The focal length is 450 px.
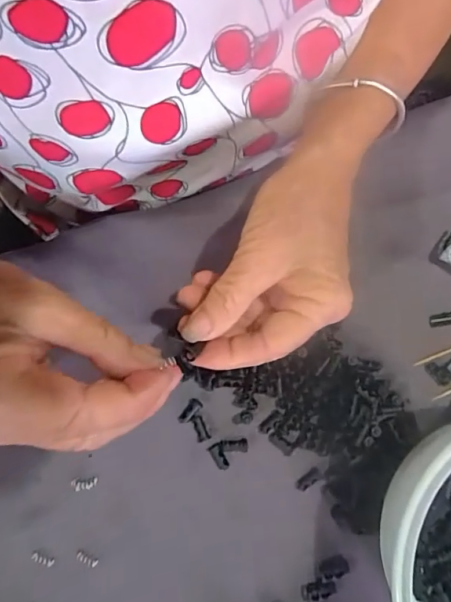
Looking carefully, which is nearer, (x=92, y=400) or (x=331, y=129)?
(x=92, y=400)

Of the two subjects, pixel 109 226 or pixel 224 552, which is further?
pixel 109 226

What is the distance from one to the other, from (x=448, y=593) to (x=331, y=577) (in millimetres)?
67

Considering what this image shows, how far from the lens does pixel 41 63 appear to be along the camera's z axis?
0.193m

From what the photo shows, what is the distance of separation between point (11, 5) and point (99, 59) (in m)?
0.037

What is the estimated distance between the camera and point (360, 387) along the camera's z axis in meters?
0.284

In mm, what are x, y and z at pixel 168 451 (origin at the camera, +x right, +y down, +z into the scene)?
(-36, 98, 299)

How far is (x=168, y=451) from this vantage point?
29.9cm

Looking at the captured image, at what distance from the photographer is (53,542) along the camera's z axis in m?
0.288

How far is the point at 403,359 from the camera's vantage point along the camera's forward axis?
29.4 cm

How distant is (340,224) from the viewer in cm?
22.0

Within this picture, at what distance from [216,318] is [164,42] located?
12.8 centimetres

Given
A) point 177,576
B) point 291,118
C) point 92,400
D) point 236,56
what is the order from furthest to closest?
point 177,576 → point 291,118 → point 236,56 → point 92,400

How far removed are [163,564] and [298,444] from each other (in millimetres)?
112

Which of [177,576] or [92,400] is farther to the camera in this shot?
[177,576]

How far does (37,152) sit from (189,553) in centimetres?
25.3

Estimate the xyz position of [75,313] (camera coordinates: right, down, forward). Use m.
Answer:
(-0.064, 0.005, 0.198)

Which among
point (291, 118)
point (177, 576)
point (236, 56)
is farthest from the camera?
point (177, 576)

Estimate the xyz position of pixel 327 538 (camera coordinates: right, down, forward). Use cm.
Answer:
(6.4, 14.8, 28.1)

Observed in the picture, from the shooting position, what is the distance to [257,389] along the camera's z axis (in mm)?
294

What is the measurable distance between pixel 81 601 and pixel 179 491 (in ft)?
0.271

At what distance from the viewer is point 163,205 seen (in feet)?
1.061

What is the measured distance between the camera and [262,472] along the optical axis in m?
0.293
